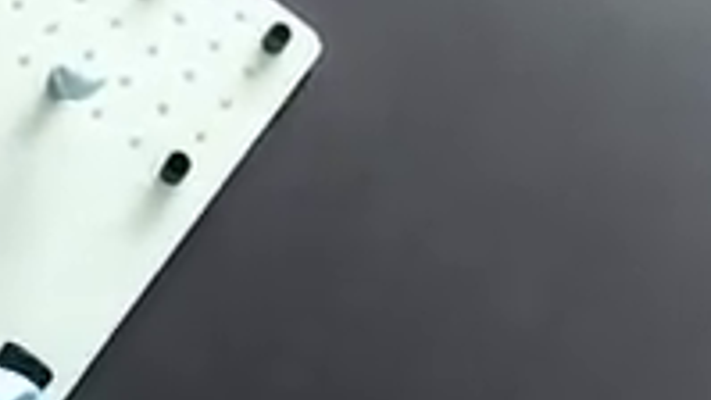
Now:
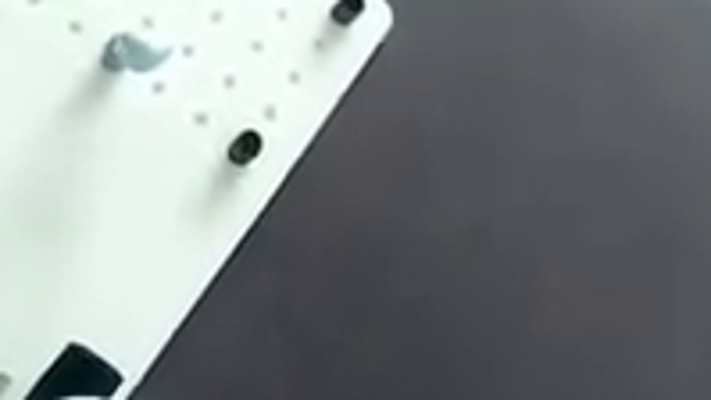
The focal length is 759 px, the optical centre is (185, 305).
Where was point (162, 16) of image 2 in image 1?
[102, 49]
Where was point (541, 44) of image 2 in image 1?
[471, 67]
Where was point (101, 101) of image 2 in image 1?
[45, 127]
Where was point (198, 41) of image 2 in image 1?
[135, 71]
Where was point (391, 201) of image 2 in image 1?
[318, 217]
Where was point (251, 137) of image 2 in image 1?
[180, 158]
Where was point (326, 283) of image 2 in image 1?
[256, 294]
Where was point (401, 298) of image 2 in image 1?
[329, 307]
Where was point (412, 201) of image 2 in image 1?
[340, 217]
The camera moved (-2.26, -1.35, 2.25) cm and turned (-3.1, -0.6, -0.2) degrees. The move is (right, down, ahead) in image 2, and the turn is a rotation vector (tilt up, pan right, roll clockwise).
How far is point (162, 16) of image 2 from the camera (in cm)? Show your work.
Same point in image 1: (102, 49)
Lens distortion: too large to triangulate
Depth by eye ≈ 28.4 cm
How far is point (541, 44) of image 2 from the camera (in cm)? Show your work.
Same point in image 1: (471, 67)
Lens distortion: too large to triangulate
Depth by eye ≈ 32.8 cm
